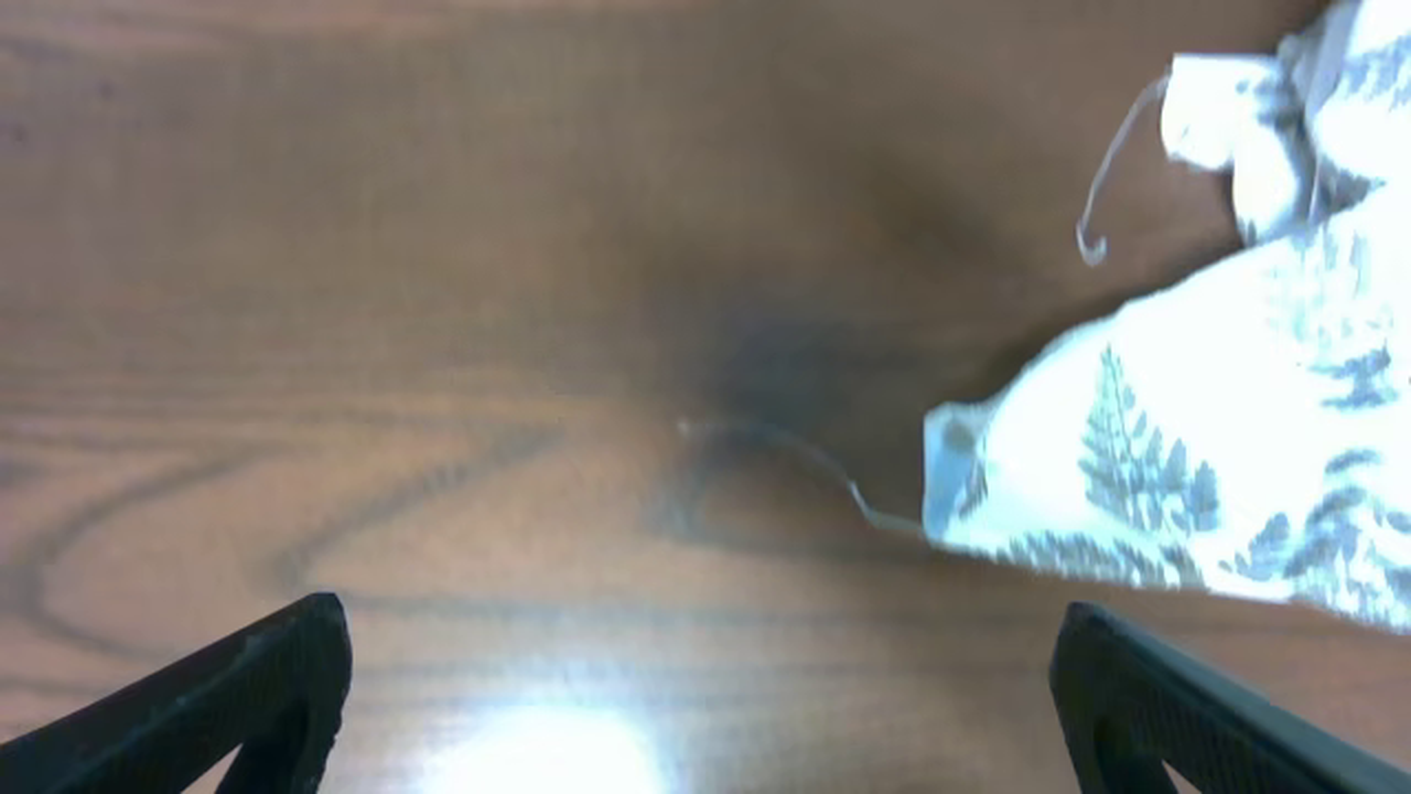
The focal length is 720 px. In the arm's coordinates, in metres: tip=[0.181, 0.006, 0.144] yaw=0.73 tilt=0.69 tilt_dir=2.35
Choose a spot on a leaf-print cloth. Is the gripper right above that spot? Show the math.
Leaf-print cloth: at (1182, 459)
Going straight down, the gripper lands at: (719, 613)
Gap right in the picture ≈ 0.152 m
Gap up in the picture ≈ 0.049 m
Picture right, in the arm's axes = (cos(yaw), sin(yaw)) = (cos(0.73), sin(0.73)) = (0.745, 0.667)
Picture up, in the arm's axes = (-sin(yaw), cos(yaw)) = (-0.667, 0.745)
Move = gap right * picture right + gap up * picture up = 0.152 * (0.745, 0.667) + 0.049 * (-0.667, 0.745) = (0.081, 0.138) m
Target = tip + move = (0.181, 0.006) + (0.081, 0.138) = (0.262, 0.144) m
Length of the move = sqrt(0.081^2 + 0.138^2) = 0.160 m
Lined up (within 0.02 m)? 0.160 >= 0.02, so no
